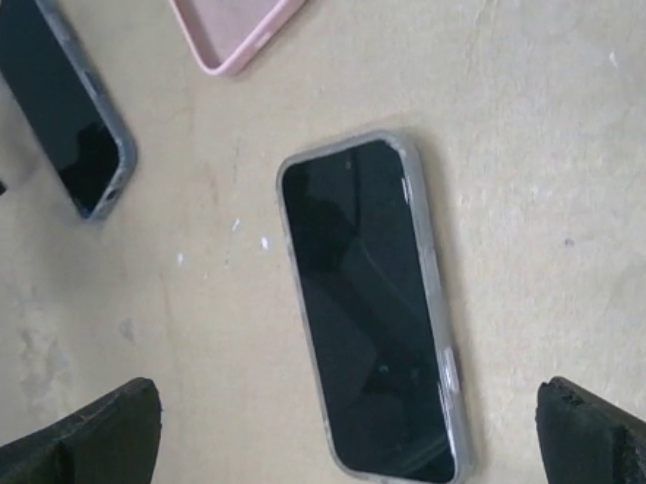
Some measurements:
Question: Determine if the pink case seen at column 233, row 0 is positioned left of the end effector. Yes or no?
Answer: yes

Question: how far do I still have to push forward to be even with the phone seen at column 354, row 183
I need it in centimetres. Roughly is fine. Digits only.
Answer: 13

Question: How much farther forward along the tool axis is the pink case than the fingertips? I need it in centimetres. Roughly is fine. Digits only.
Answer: 21

